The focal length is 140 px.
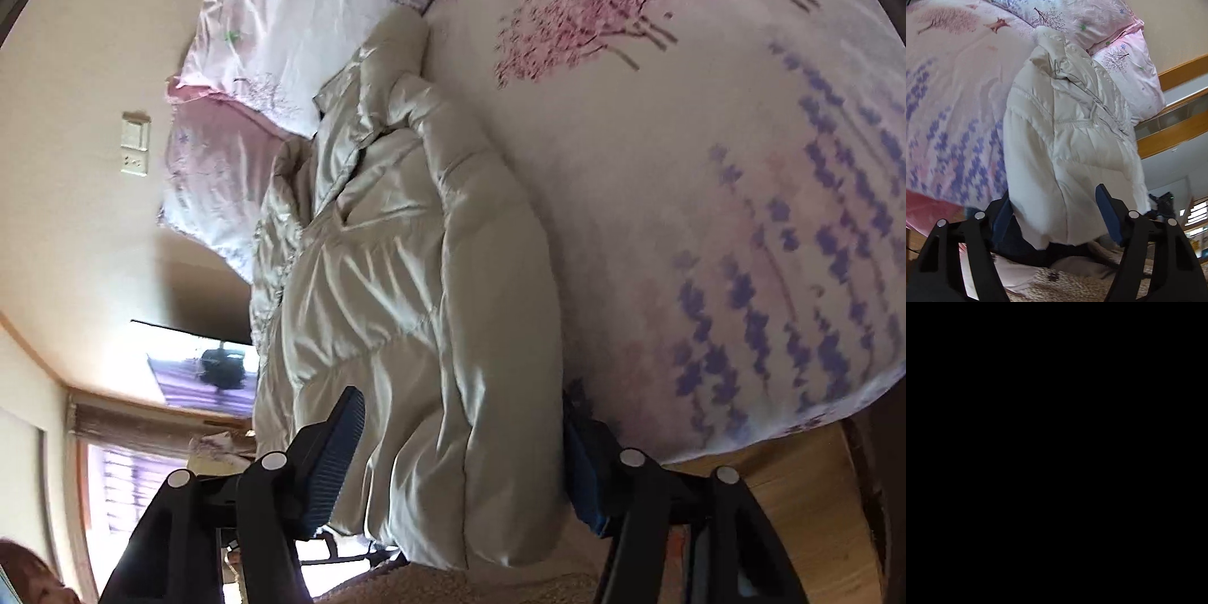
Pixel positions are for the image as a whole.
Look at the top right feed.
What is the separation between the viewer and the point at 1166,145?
152.1 cm

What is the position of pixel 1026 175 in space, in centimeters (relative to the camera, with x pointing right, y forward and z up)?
(-2.2, 10.1, -1.7)

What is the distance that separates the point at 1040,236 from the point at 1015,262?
0.819ft

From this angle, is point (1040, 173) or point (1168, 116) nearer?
point (1040, 173)

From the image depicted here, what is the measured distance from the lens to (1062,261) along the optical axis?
0.29 metres

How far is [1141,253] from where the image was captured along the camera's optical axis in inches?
1.75

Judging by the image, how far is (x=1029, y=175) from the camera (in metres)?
0.10

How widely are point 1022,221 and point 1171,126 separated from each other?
2192mm

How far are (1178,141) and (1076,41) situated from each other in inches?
74.71

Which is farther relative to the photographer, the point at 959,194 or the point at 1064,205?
the point at 1064,205

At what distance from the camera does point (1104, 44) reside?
457mm

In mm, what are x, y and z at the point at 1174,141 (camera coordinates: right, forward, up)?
(1592, 1452, 131)

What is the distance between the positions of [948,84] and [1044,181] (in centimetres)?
13.5

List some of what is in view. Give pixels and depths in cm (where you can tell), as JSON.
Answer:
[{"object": "white puffer jacket", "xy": [1069, 129], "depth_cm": 16.5}, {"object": "wooden wall niche", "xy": [1198, 111]}]

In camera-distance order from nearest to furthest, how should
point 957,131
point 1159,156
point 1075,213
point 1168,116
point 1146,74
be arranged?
point 957,131 < point 1075,213 < point 1146,74 < point 1168,116 < point 1159,156

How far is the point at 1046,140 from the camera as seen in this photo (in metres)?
0.14

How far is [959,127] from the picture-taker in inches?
4.01

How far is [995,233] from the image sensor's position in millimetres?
65
